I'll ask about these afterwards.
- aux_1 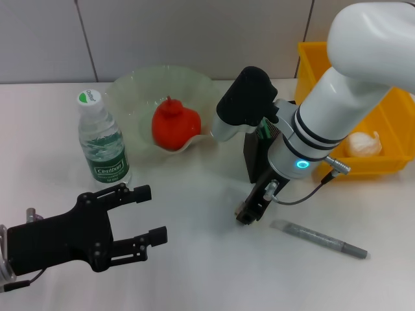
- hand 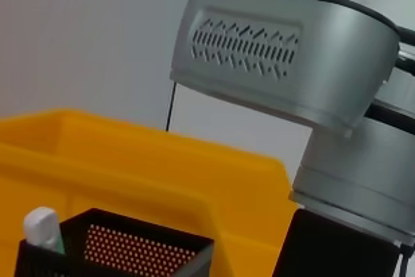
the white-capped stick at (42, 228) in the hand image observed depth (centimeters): 37.5
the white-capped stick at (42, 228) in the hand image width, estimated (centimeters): 1.7
